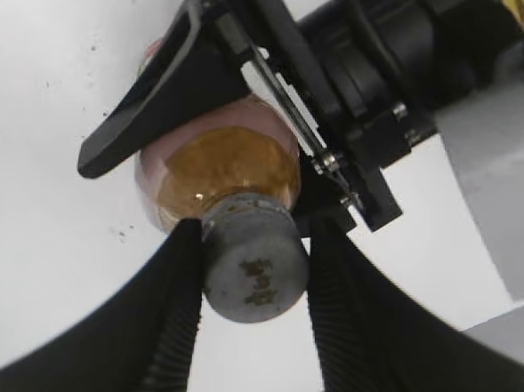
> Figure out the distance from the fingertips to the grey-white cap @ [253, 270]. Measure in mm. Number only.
14
